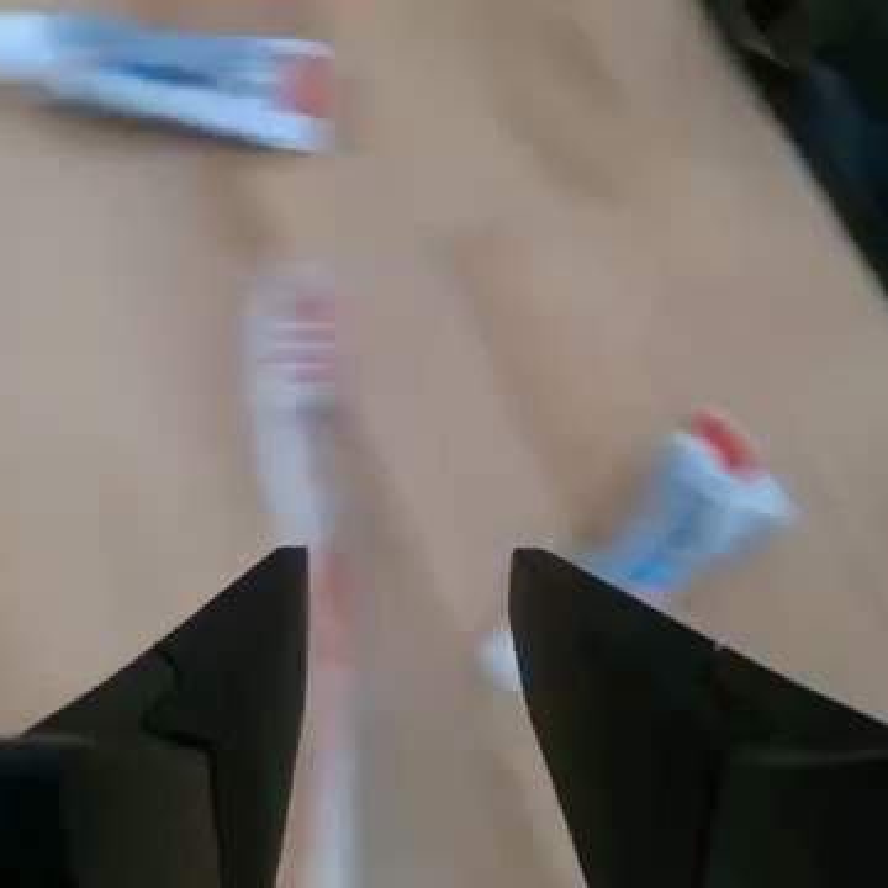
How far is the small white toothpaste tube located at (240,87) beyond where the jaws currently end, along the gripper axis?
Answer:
0.162 metres
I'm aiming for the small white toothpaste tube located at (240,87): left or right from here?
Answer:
Left
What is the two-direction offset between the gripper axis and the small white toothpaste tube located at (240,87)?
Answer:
0.041 metres left and 0.076 metres up
